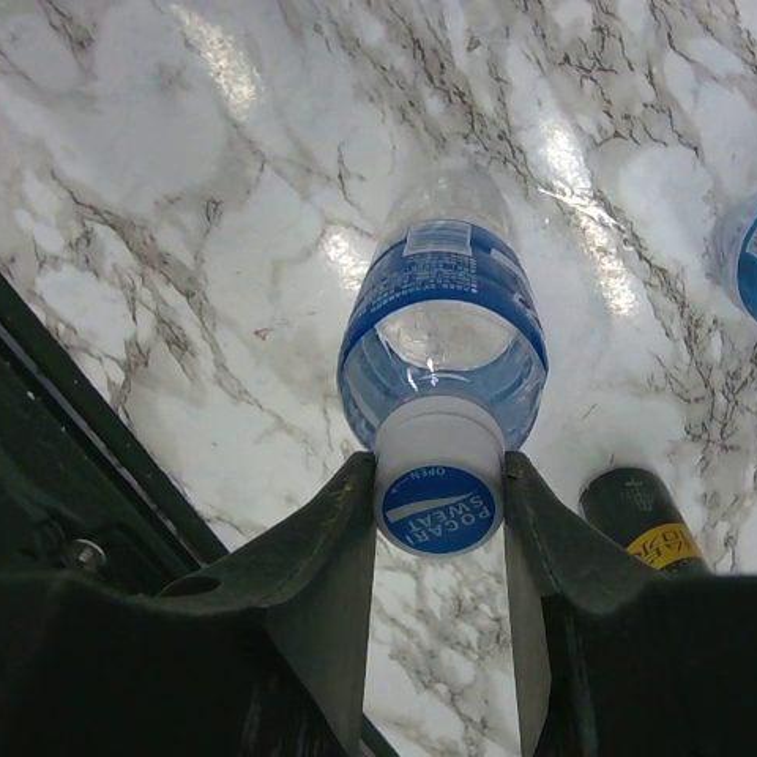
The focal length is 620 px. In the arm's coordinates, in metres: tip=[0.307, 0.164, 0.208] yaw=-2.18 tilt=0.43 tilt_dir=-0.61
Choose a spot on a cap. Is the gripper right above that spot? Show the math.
Cap: pixel (440, 445)
Spot straight below the gripper: (442, 463)
Offset right in the picture ≈ 0.001 m
Offset up in the picture ≈ 0.013 m
Picture right, in the arm's axes = (cos(yaw), sin(yaw)) = (cos(-2.18), sin(-2.18)) = (-0.572, -0.820)
Picture up, in the arm's axes = (-sin(yaw), cos(yaw)) = (0.820, -0.572)
Move = offset right · picture right + offset up · picture up = 0.001 · (-0.572, -0.820) + 0.013 · (0.820, -0.572) = (0.010, -0.008) m
Target = tip + move = (0.307, 0.164) + (0.010, -0.008) = (0.317, 0.156) m
Length of the move = √(0.010² + (-0.008)²) = 0.013 m
Lined up (within 0.02 m)? 0.013 < 0.02, so yes
